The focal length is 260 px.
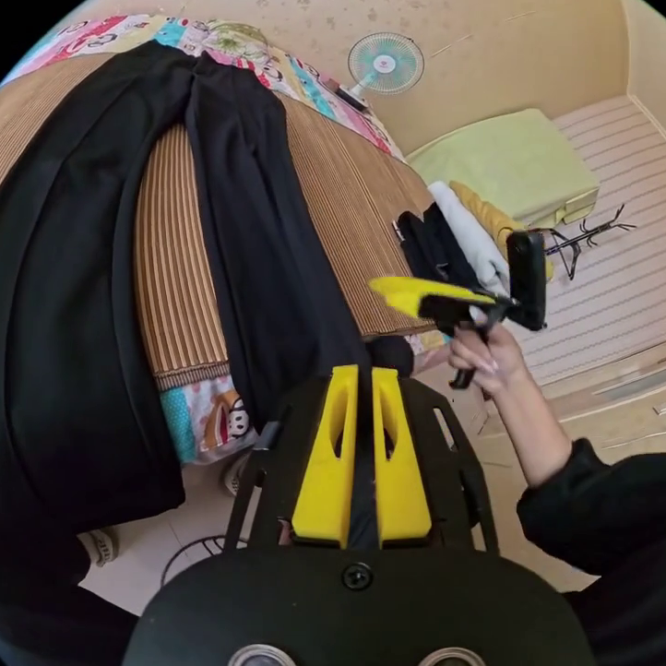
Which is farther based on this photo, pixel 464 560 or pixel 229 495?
pixel 229 495

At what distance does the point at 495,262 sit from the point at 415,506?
0.56 meters

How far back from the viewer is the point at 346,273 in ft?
1.39

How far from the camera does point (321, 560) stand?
4.2cm

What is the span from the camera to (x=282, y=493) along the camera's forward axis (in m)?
0.06

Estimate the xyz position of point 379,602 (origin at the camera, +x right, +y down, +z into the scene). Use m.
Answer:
(0.007, 0.052, 0.032)

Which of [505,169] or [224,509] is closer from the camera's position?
[224,509]

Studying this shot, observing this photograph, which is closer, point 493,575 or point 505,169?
point 493,575

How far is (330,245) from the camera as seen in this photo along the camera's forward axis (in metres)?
0.42

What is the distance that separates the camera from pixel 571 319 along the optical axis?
139.8 cm

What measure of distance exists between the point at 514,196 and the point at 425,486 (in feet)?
5.97

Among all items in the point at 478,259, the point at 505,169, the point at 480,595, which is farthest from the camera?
the point at 505,169

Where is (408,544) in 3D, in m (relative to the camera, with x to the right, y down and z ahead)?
(0.017, 0.052, 0.049)

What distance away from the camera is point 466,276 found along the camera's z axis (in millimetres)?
522

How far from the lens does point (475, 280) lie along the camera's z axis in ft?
1.68

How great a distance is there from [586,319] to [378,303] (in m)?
1.94

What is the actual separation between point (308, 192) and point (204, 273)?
299 millimetres

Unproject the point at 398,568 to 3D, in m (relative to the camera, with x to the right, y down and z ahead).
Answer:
(0.012, 0.049, 0.039)

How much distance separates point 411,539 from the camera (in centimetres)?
4.9

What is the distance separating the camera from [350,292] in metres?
0.41

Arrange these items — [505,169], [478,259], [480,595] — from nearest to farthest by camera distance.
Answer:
[480,595], [478,259], [505,169]

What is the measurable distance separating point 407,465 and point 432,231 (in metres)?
0.65

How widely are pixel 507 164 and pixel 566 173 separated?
393 mm
